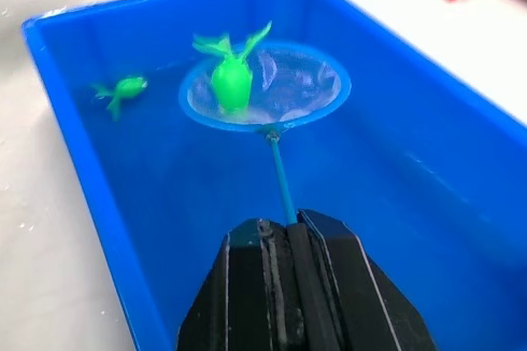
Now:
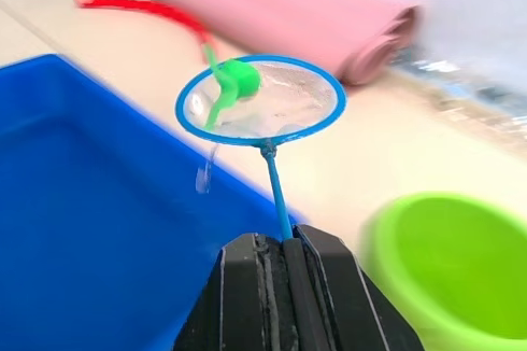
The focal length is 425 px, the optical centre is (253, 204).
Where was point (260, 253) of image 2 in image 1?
on the gripper
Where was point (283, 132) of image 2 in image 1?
moved
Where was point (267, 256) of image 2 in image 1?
on the gripper
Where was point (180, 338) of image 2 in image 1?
on the gripper
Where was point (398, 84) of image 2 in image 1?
out of view
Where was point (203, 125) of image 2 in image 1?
moved
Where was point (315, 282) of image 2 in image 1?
on the gripper
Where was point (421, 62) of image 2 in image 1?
out of view
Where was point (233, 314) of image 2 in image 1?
on the gripper
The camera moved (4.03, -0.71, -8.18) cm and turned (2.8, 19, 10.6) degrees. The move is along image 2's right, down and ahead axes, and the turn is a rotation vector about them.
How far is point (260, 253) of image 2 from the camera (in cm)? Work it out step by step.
Same point in image 1: it moves with the camera, so can't triangulate
Estimated depth: about 7.8 cm
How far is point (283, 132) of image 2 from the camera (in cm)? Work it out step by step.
Same point in image 1: it moved, so can't triangulate
Estimated depth: about 17.2 cm
